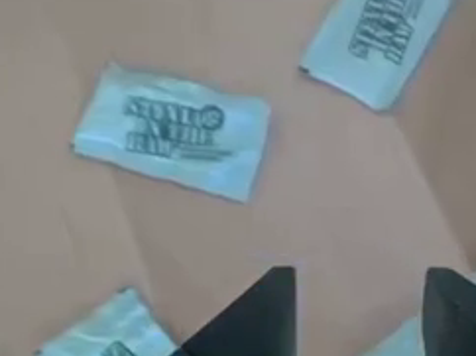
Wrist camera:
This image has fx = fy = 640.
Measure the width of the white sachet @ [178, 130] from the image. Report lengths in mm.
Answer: Approximately 34 millimeters.
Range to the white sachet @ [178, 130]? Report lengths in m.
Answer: It's about 0.208 meters away.
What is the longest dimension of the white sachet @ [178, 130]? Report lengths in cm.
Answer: I'd put the white sachet @ [178, 130] at 5.9 centimeters.
